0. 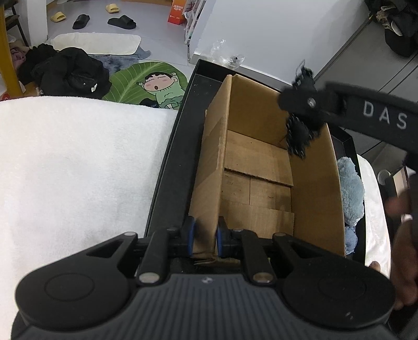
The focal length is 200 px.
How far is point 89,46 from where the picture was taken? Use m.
Around 0.837 m
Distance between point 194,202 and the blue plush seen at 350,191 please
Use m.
Around 0.266 m
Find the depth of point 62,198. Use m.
Around 0.172 m
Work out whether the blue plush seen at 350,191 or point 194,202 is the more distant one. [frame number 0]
The blue plush seen at 350,191
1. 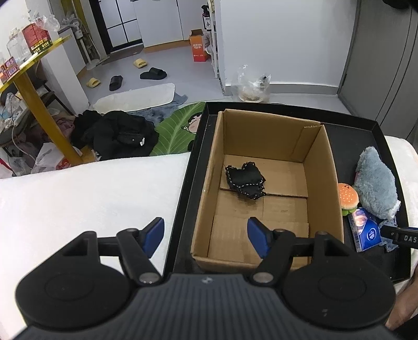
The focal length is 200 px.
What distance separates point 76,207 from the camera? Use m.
Around 0.302 m
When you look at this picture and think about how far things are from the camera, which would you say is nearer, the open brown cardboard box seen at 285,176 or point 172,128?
The open brown cardboard box seen at 285,176
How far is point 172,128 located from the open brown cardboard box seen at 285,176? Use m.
Around 0.859 m
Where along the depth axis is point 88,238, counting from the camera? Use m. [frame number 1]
Around 0.080 m
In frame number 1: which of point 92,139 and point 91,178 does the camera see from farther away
Point 92,139
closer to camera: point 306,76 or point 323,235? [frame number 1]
Point 323,235
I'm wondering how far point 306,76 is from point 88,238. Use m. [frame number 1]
Around 1.413 m
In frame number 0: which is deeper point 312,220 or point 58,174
Point 312,220
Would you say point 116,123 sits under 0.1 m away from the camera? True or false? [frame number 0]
False
